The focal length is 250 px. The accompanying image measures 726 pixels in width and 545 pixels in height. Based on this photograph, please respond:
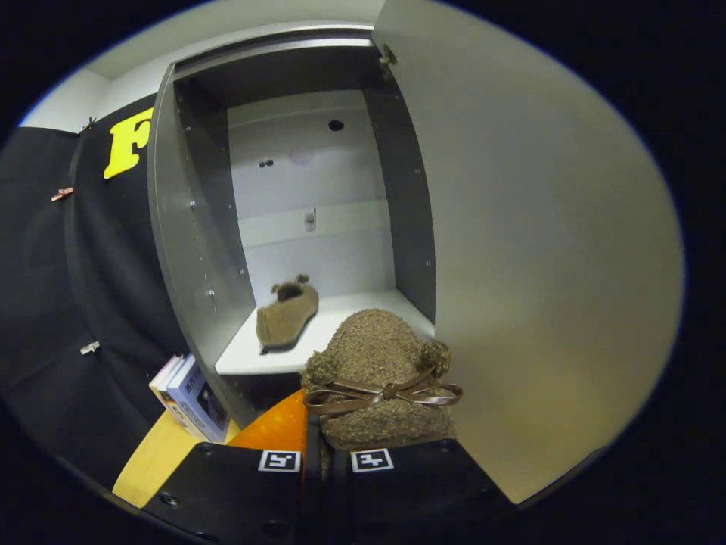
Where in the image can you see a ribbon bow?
(383, 395)

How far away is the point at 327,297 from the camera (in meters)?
0.569

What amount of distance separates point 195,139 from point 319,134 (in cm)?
29.1

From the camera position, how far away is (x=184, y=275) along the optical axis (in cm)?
24.4

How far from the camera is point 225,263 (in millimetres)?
396

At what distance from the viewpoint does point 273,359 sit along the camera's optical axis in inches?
11.49

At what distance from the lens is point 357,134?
19.71 inches

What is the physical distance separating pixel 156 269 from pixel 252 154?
0.495m

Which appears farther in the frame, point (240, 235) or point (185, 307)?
point (240, 235)

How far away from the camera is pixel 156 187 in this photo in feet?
0.617

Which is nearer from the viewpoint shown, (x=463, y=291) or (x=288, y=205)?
(x=463, y=291)

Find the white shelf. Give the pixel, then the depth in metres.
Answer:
(246, 356), 0.300 metres

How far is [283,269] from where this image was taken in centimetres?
55.4

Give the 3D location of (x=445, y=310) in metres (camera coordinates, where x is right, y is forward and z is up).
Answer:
(0.109, 0.307, -0.055)

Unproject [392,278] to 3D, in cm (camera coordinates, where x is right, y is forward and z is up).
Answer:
(7.1, 59.8, -1.7)

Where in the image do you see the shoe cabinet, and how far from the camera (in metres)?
(193, 227), 0.286 metres

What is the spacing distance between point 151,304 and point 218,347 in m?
0.529

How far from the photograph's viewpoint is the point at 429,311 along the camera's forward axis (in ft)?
1.282

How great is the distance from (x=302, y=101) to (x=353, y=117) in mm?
135

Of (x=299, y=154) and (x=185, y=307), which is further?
(x=299, y=154)
